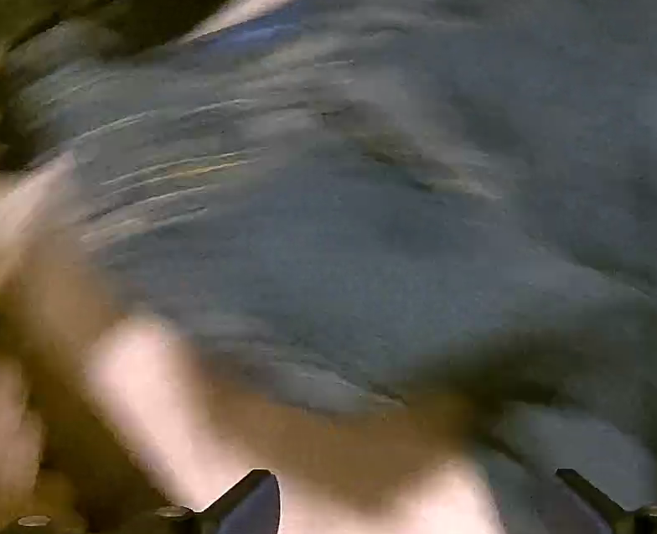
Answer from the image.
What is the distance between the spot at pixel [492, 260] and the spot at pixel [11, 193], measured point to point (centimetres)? 41.9 cm
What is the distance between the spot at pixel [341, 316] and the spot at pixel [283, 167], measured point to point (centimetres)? 10.9 cm
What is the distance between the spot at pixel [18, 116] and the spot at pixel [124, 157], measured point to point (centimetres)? 15.6 cm
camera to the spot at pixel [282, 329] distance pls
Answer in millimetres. 360 mm
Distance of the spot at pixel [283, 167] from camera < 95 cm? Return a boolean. true
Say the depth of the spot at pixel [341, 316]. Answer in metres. 0.342 m
